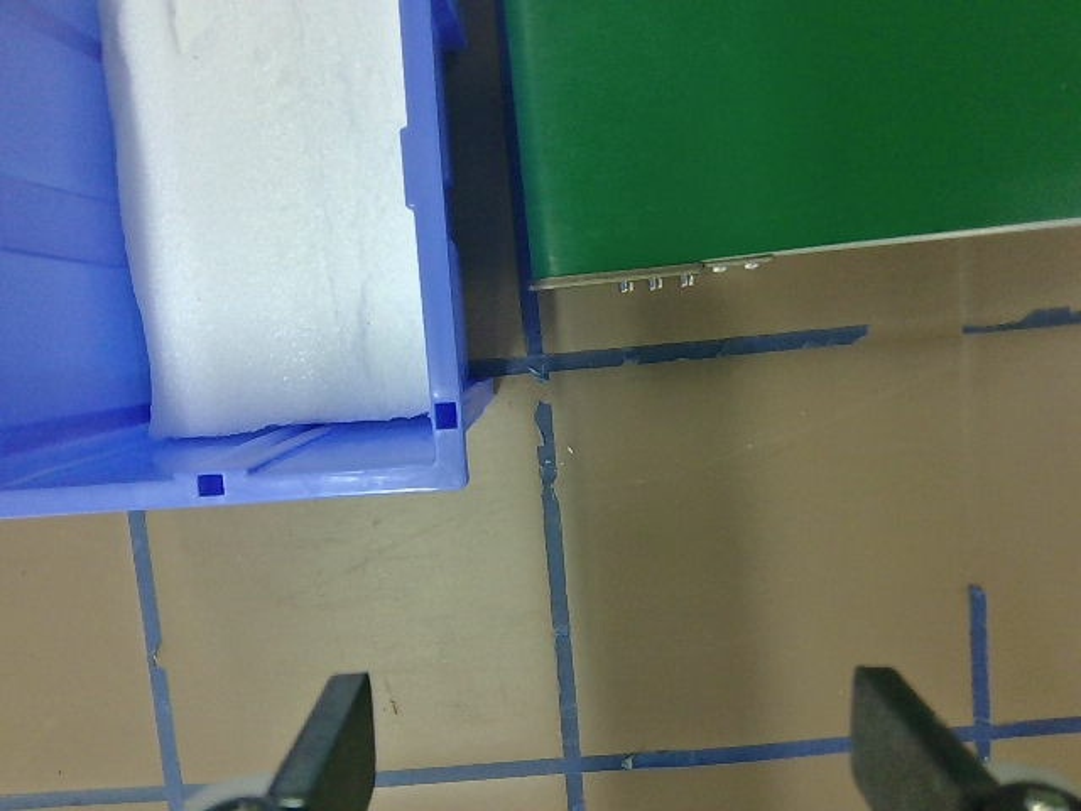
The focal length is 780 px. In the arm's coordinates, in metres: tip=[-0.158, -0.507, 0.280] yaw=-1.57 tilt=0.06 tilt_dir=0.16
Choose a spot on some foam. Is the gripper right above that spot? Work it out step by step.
Foam: pixel (260, 108)
Where the gripper would land: (576, 481)
Offset right in the picture ≈ -0.157 m
Offset up in the picture ≈ 0.199 m
Picture right, in the arm's axes = (cos(yaw), sin(yaw)) = (cos(-1.57), sin(-1.57)) = (0.001, -1.000)
Picture up, in the arm's axes = (-sin(yaw), cos(yaw)) = (1.000, 0.001)
Move = offset right · picture right + offset up · picture up = -0.157 · (0.001, -1.000) + 0.199 · (1.000, 0.001) = (0.199, 0.157) m
Target = tip + move = (-0.158, -0.507) + (0.199, 0.157) = (0.041, -0.350) m
Distance to move = √(0.199² + 0.157²) = 0.253 m
Lined up (within 0.02 m)? 0.253 ≥ 0.02, so no
